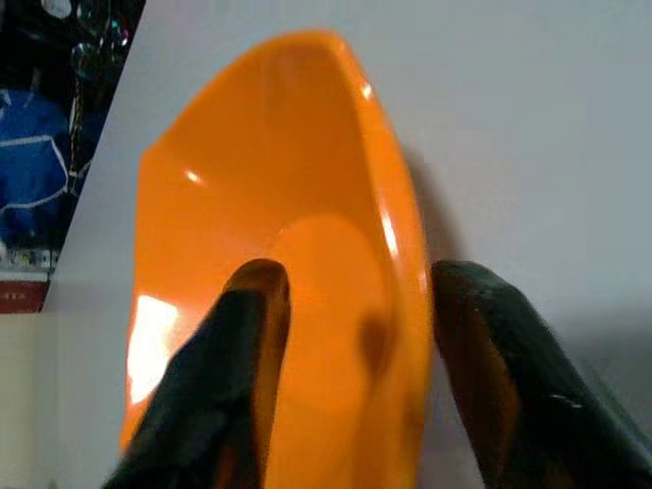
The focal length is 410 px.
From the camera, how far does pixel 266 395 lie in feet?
0.23

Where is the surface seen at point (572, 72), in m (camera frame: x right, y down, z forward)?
(0.064, -0.043, 0.105)

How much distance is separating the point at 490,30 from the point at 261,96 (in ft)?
0.28

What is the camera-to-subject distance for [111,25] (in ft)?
2.34

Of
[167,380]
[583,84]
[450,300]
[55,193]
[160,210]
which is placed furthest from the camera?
[55,193]

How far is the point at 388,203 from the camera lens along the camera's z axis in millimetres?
94

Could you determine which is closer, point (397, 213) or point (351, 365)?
point (397, 213)

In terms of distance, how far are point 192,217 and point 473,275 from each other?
0.581 ft

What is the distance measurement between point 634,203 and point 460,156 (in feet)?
0.15

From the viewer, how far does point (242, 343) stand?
6.7 cm

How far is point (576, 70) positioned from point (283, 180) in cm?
12.2

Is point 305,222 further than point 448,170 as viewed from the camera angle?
Yes

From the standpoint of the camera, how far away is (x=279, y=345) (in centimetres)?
8.1

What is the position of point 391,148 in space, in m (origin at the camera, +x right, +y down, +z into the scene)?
(0.017, -0.023, 0.106)

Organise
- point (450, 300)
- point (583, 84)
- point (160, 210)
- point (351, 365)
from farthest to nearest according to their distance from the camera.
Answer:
point (160, 210) > point (351, 365) > point (583, 84) > point (450, 300)

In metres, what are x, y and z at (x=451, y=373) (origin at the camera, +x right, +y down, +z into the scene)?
(0.026, 0.028, 0.083)

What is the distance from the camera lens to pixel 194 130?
19.8 centimetres

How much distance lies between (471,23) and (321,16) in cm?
8.6

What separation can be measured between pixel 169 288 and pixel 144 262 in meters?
0.02

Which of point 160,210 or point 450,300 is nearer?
point 450,300

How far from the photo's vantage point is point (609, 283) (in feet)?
0.30

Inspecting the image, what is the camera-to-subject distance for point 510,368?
63 millimetres

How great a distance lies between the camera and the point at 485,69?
0.12 m
